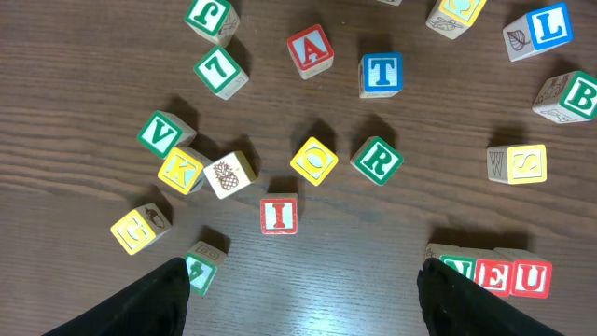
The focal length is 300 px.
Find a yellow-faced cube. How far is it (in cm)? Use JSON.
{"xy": [313, 162], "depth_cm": 24.6}
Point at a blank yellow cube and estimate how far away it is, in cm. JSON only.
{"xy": [517, 162], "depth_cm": 23.9}
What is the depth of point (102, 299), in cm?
29.5
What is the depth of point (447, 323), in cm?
7.3
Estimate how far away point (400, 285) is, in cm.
28.1
